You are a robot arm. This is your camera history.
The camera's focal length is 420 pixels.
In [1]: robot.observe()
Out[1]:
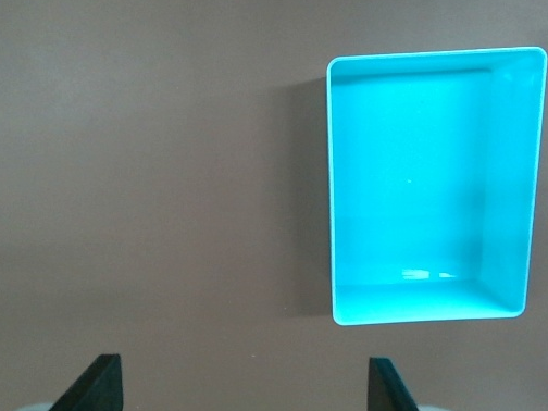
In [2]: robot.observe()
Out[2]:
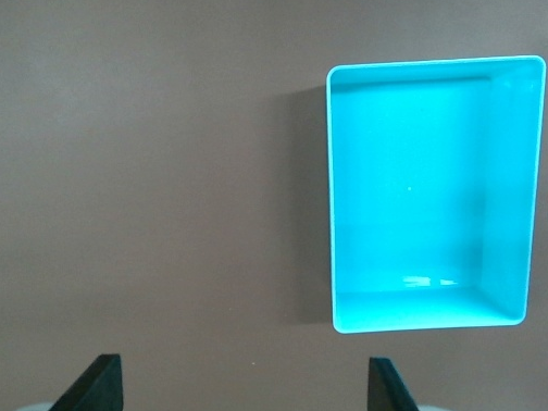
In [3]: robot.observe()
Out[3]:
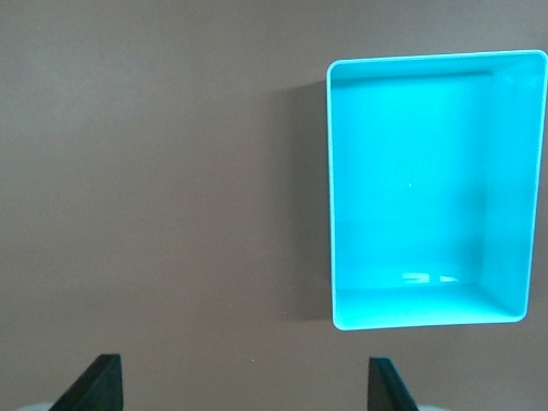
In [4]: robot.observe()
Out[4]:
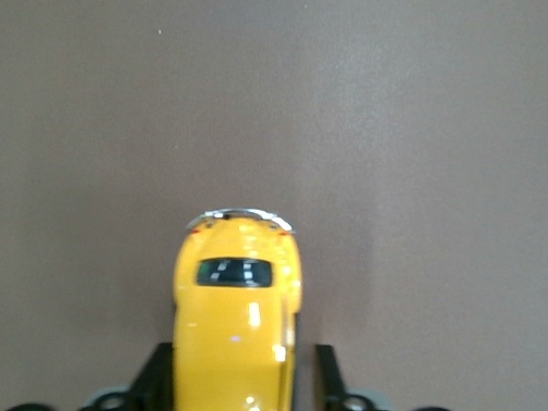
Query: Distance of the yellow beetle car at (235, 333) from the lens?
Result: Depth: 12.9 centimetres.
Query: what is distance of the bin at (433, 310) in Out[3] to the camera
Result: Its depth is about 54.8 centimetres.
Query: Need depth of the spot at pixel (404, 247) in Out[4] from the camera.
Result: Its depth is about 17.3 centimetres.
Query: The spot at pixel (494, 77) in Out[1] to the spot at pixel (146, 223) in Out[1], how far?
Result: approx 51.9 centimetres
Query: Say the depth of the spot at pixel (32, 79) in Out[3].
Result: 56.8 centimetres or so.
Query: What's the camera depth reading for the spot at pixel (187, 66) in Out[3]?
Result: Somewhere near 56.2 centimetres.
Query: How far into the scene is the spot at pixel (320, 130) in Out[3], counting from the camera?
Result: Its depth is about 57.5 centimetres.
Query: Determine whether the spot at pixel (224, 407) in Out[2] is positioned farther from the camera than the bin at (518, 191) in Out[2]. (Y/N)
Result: Y.
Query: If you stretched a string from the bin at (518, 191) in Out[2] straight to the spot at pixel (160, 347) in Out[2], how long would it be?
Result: They're about 54.7 centimetres apart.
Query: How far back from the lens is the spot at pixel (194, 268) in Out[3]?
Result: Approximately 61.5 centimetres.
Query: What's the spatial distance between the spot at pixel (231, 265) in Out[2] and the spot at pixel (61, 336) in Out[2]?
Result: Approximately 28.8 centimetres.
